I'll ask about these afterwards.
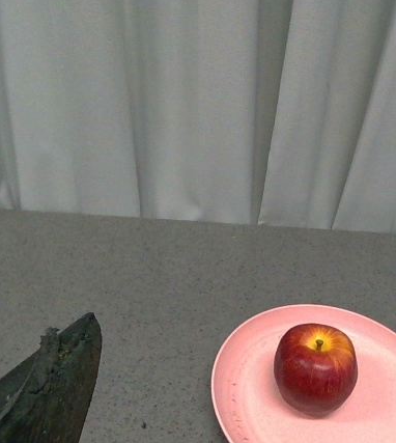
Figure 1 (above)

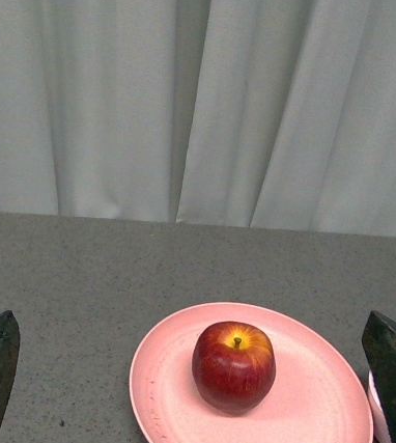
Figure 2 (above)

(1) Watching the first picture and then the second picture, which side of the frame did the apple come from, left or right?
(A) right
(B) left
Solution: (A) right
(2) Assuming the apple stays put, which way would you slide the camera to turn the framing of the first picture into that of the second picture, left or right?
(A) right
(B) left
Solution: (A) right
